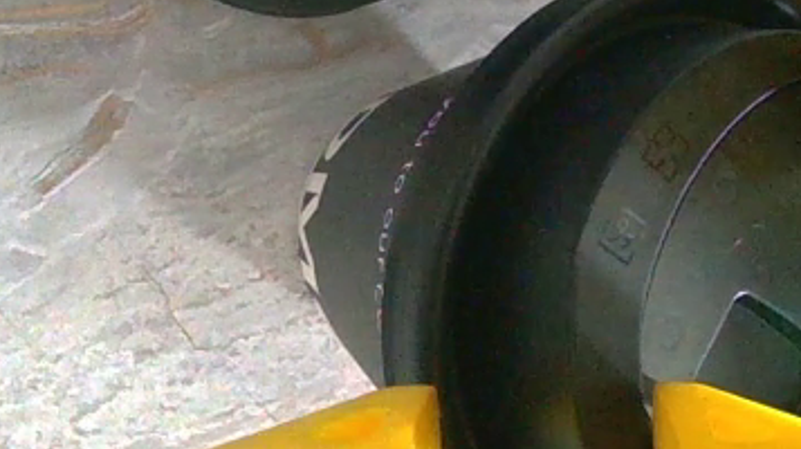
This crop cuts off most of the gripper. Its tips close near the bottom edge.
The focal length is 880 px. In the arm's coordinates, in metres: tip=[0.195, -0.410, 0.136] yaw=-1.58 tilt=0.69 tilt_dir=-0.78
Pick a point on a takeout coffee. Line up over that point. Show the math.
Takeout coffee: pixel (676, 261)
Where the gripper would land: (541, 436)
Error right in the picture ≈ 0.014 m
Error up in the picture ≈ 0.018 m
Picture right, in the arm's axes = (cos(yaw), sin(yaw)) = (cos(-1.58), sin(-1.58)) = (-0.009, -1.000)
Picture up, in the arm's axes = (-sin(yaw), cos(yaw)) = (1.000, -0.009)
Move = error right * picture right + error up * picture up = 0.014 * (-0.009, -1.000) + 0.018 * (1.000, -0.009) = (0.018, -0.014) m
Goal = tip + move = (0.195, -0.410) + (0.018, -0.014) = (0.213, -0.424) m
Length of the move = sqrt(0.018^2 + (-0.014)^2) = 0.023 m
Already lined up (within 0.02 m)? 0.023 >= 0.02, so no
